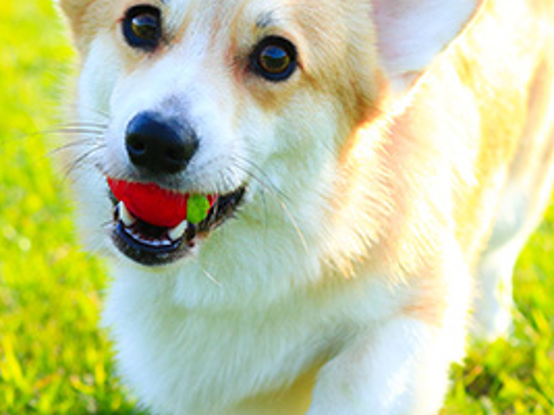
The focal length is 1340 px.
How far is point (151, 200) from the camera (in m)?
2.916
